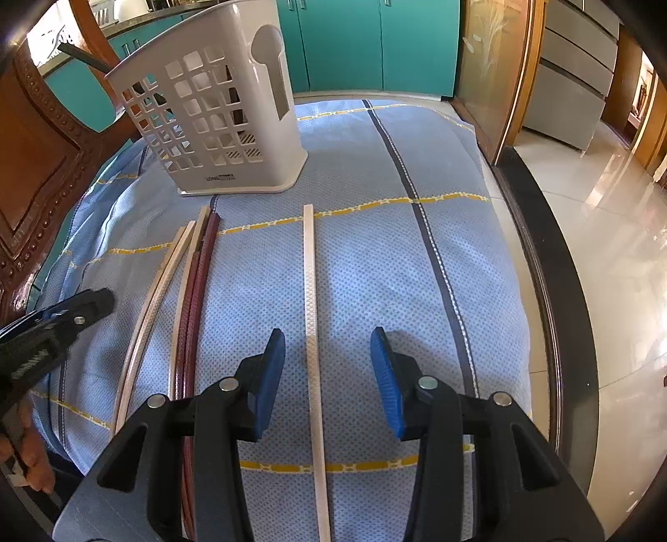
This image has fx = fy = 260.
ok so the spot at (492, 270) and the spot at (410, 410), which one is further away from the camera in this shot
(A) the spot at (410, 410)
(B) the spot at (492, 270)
B
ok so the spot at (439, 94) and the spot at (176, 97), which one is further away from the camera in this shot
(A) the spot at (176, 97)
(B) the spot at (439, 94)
B
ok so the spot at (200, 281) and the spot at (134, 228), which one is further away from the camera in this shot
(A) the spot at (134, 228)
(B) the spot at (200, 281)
A
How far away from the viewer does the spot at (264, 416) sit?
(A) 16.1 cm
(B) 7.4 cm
B
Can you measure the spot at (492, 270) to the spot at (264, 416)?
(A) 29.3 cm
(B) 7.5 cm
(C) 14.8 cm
C
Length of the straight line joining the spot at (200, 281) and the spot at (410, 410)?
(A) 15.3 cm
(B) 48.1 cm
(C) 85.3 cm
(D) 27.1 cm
A
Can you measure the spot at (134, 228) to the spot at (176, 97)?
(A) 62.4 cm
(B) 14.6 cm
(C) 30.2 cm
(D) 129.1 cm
B
